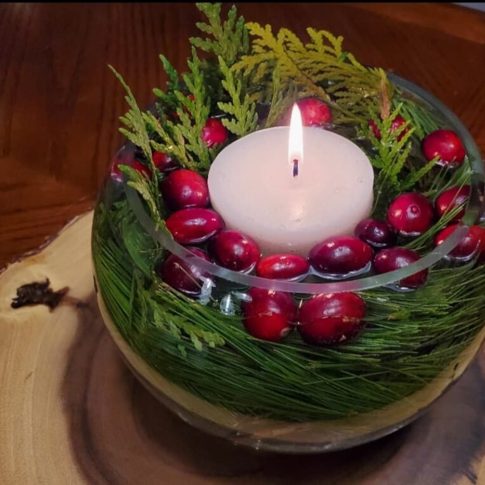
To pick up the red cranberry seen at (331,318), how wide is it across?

My estimate is 2.0 centimeters.

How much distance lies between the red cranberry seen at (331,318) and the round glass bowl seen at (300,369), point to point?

The distance is about 2.4 centimeters.

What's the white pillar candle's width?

About 7.1 centimeters.

